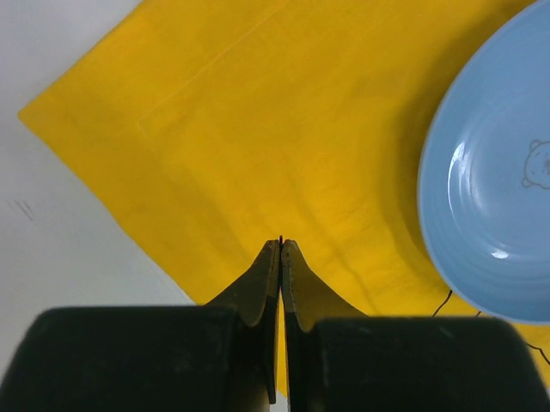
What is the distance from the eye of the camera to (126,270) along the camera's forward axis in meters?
0.214

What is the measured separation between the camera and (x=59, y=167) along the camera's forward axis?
0.192 metres

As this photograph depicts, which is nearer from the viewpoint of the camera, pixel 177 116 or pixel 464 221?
pixel 177 116

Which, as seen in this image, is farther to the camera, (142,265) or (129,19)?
(142,265)

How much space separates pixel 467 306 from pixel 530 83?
149mm

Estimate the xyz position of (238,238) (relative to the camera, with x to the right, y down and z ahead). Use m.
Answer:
(-0.026, 0.020, 0.211)

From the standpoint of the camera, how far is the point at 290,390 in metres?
0.068

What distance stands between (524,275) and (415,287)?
7.5cm

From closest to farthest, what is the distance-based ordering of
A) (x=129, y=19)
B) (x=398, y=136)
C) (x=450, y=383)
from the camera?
(x=450, y=383), (x=129, y=19), (x=398, y=136)

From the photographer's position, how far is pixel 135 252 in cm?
21.1

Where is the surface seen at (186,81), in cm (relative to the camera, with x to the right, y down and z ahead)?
(-5.1, -6.8, 18.3)

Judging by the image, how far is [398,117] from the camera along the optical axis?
0.196 m

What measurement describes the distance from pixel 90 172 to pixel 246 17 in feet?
0.405

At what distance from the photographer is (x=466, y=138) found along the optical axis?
7.77 inches

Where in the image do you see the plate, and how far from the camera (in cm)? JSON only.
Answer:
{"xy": [494, 189], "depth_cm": 21.1}

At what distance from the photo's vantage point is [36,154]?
19.0 cm

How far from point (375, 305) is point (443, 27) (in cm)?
17.7

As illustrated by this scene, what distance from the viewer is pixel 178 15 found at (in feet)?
0.570
